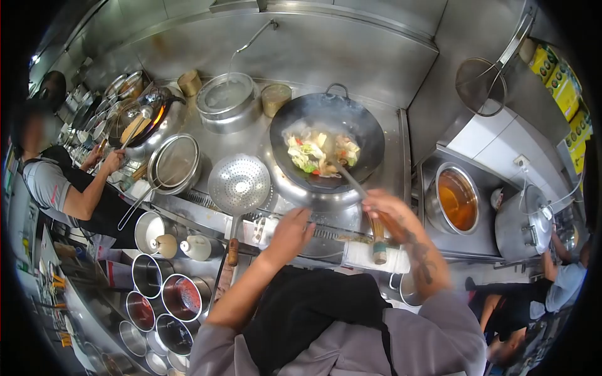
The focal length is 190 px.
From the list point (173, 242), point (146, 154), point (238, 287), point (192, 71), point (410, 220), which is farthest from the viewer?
point (192, 71)

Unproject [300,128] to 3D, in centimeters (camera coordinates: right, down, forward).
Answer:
(-0.7, -23.2, 79.8)

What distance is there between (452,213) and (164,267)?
1.209 meters

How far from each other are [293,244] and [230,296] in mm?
185

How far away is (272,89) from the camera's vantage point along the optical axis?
2.926ft

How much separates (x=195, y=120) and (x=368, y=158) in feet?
3.102

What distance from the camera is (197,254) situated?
49.0 cm

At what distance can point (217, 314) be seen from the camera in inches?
12.62

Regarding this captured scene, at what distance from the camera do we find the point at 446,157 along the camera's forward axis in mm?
658

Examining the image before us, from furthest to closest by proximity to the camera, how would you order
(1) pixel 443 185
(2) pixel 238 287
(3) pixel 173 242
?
(1) pixel 443 185 > (3) pixel 173 242 > (2) pixel 238 287

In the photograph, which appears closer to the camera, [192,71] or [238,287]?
[238,287]

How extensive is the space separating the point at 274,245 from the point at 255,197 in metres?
0.379

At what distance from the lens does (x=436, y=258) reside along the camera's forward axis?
13.41 inches

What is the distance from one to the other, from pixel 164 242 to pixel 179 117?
31.76 inches

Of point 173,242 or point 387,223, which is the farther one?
point 173,242

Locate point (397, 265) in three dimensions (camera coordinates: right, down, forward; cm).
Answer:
(37.7, 32.4, 65.2)

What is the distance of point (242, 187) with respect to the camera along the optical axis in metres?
0.789

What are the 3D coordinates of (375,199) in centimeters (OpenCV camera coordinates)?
(18.4, 4.0, 46.4)

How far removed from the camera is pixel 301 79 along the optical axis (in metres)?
1.059

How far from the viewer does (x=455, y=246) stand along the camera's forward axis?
2.079 ft

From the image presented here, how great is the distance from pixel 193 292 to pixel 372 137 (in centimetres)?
91.6

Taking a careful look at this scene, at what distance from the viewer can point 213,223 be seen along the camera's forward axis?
724 mm
